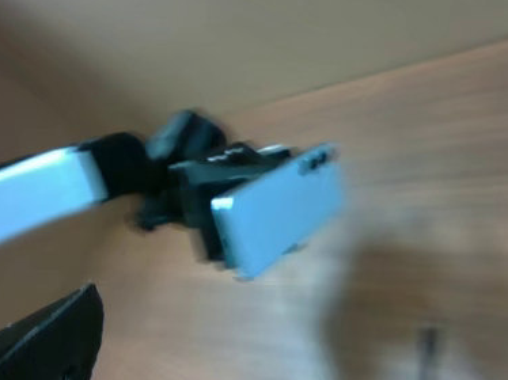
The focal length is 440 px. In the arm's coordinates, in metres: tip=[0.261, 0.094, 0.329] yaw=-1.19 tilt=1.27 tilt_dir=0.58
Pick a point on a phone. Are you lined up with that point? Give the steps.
Phone: pixel (269, 213)
Spot straight below the gripper: below the picture
Offset right in the picture ≈ -0.134 m
Offset up in the picture ≈ 0.168 m
Picture right, in the arm's axes = (cos(yaw), sin(yaw)) = (cos(-1.19), sin(-1.19)) = (0.372, -0.928)
Picture up, in the arm's axes = (-sin(yaw), cos(yaw)) = (0.928, 0.372)
Move = offset right × picture right + offset up × picture up = -0.134 × (0.372, -0.928) + 0.168 × (0.928, 0.372) = (0.106, 0.187) m
New position = tip + move = (0.261, 0.094) + (0.106, 0.187) = (0.367, 0.281) m
Length of the move = √(0.106² + 0.187²) = 0.215 m
Lined up (within 0.02 m)? 0.215 ≥ 0.02, so no
